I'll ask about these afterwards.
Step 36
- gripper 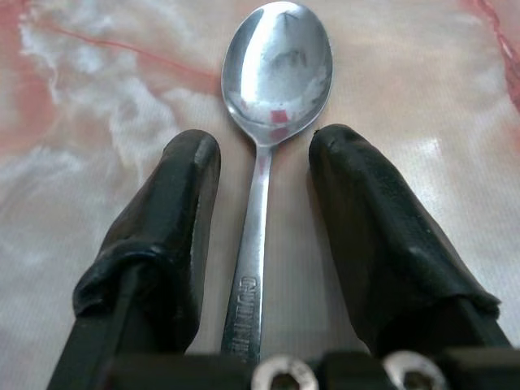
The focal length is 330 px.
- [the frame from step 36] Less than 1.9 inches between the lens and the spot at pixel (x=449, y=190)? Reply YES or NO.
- NO
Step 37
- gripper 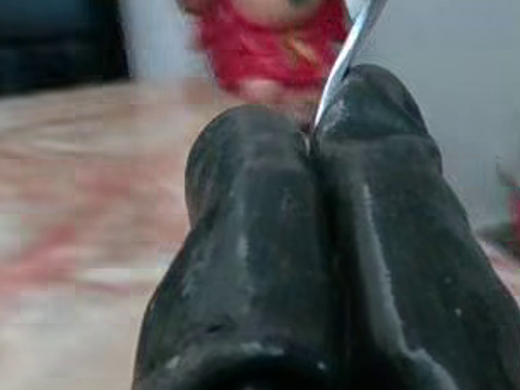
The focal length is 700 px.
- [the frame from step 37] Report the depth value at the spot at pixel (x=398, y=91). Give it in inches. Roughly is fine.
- 4 inches
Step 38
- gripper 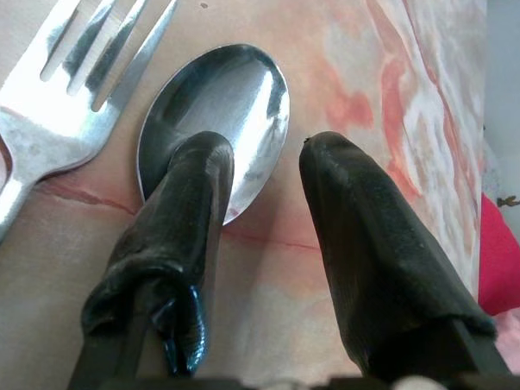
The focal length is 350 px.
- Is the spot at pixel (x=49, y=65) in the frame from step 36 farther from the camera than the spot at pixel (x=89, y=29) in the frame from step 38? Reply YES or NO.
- YES
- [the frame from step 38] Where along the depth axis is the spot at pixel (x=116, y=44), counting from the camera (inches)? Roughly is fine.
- 4 inches
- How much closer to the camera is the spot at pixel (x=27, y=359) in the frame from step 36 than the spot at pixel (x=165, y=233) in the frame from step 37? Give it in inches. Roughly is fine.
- 14 inches
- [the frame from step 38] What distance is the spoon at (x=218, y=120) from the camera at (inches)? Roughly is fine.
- 5 inches
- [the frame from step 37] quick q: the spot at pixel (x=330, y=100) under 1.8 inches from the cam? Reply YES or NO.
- NO
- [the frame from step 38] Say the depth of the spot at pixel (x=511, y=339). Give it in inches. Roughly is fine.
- 20 inches
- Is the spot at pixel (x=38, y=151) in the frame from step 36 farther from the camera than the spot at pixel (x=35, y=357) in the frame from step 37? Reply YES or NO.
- NO
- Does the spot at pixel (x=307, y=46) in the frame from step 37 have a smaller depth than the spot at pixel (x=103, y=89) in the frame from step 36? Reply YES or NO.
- NO
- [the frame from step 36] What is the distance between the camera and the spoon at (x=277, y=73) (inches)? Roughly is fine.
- 5 inches
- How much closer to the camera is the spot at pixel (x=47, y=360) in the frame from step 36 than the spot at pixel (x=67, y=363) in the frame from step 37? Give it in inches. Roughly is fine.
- 9 inches
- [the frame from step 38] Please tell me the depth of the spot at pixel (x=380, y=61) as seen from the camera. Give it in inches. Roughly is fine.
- 8 inches
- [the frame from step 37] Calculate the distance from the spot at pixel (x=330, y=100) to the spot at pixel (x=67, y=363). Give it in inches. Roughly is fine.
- 10 inches
